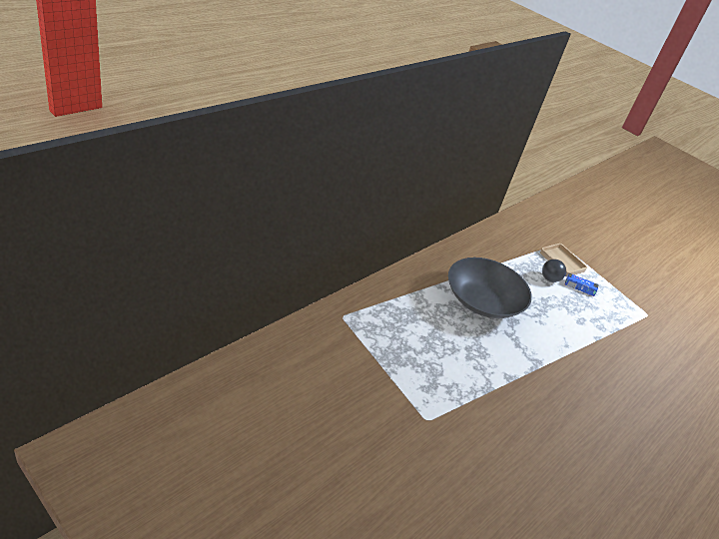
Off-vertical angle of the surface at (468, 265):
34 deg
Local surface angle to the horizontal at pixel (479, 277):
37 deg
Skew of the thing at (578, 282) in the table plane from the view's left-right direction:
22 deg
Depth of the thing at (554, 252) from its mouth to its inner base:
0.008 metres
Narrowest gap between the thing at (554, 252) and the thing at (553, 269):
0.018 metres
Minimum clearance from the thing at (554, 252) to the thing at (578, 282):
0.008 metres
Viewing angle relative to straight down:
51 deg
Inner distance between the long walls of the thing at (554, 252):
0.050 metres
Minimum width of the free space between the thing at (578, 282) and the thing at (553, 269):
0.008 metres
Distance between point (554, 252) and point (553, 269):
0.112 metres
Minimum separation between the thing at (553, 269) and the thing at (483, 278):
0.074 metres
